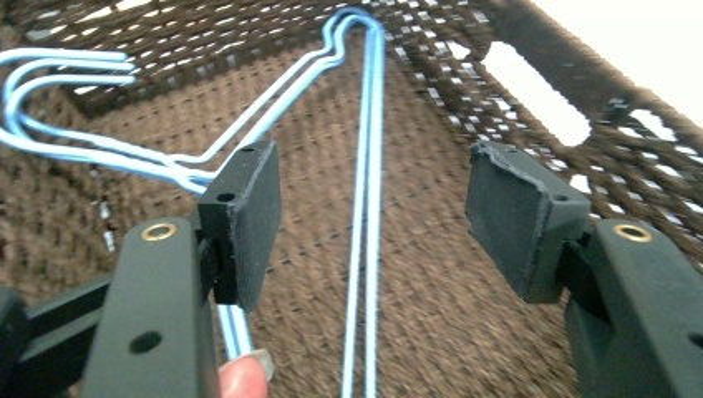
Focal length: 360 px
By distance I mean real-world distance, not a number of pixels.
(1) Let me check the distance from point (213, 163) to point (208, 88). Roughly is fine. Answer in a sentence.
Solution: It comes to 3 inches.
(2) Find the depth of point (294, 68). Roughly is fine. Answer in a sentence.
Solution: Point (294, 68) sits about 11 inches away.
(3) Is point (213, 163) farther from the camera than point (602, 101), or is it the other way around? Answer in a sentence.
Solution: Point (213, 163) lies farther out.
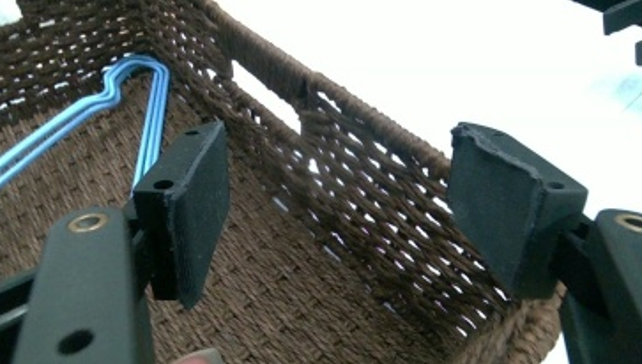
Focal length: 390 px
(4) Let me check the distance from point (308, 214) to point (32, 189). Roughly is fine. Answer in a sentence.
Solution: It comes to 8 inches.
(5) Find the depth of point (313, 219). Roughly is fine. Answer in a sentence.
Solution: Point (313, 219) sits about 10 inches away.
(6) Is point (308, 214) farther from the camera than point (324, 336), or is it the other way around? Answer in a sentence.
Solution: Point (308, 214) lies farther out.
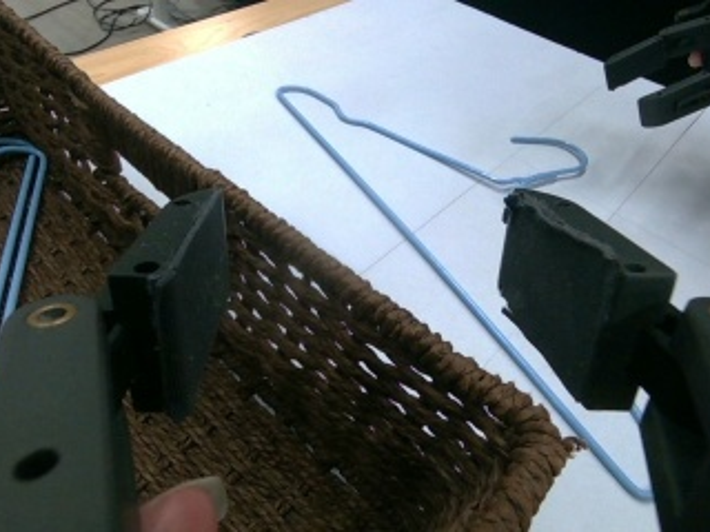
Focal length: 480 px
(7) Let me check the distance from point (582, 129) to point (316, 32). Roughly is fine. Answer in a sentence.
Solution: It comes to 12 inches.
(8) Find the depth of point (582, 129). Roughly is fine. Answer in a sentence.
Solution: Point (582, 129) sits about 18 inches away.
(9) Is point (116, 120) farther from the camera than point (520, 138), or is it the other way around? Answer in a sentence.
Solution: Point (520, 138) lies farther out.
